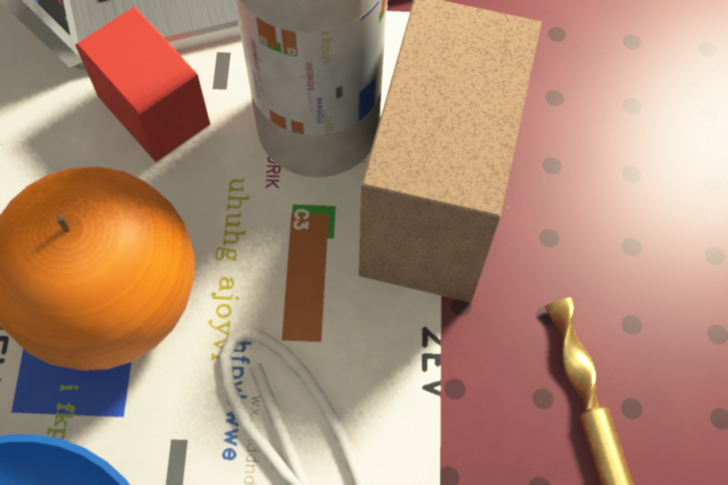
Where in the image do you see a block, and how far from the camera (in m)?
[145,83], 0.427 m

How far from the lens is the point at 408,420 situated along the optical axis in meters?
0.414

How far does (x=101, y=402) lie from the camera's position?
415 millimetres

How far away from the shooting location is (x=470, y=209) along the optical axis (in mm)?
353

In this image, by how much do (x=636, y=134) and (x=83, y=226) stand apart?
266mm

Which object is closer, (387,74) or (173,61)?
(173,61)

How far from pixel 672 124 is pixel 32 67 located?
31.8cm

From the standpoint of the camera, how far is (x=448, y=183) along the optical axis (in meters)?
0.357

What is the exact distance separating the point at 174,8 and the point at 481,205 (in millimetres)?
216

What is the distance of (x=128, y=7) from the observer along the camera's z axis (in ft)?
1.586

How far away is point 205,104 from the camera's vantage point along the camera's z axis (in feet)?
1.560

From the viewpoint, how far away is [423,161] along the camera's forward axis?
1.183 ft

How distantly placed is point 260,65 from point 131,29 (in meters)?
0.084

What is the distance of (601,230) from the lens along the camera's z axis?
45.2 centimetres

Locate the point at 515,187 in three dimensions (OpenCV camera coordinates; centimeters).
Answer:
(7.2, -2.6, 46.0)

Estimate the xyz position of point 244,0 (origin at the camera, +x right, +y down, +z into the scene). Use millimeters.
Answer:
(-44, -89, 356)

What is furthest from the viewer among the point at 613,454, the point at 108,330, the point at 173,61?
the point at 173,61

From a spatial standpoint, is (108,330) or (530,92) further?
(530,92)
